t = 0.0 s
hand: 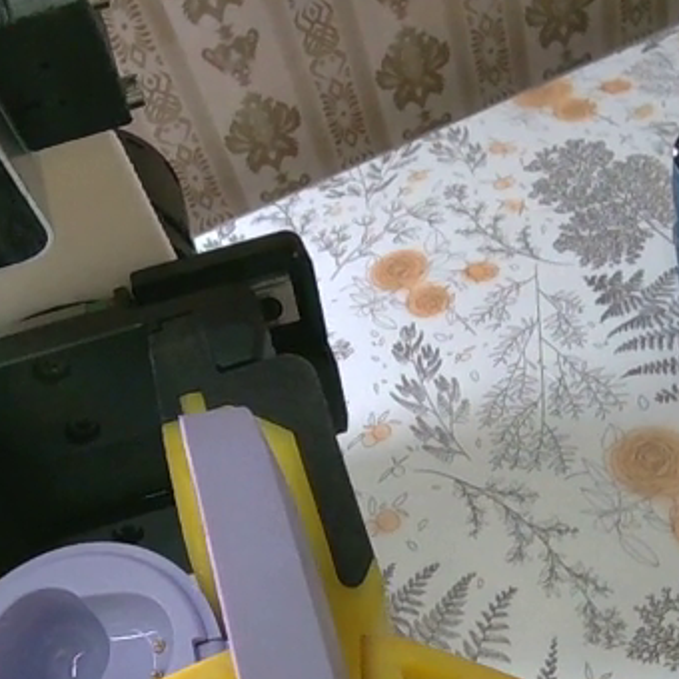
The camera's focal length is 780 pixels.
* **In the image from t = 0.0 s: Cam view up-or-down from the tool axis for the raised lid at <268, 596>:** up
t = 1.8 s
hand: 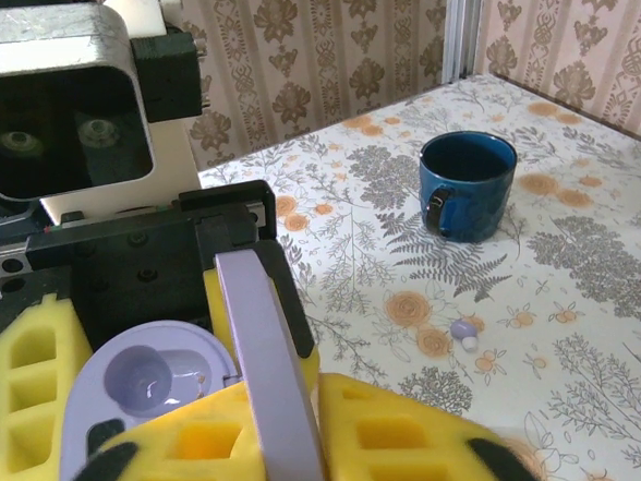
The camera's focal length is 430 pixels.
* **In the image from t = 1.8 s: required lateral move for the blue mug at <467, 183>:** right
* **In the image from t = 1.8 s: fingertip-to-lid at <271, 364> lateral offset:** left 0.5 centimetres
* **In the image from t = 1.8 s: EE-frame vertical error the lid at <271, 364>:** up 2.3 centimetres
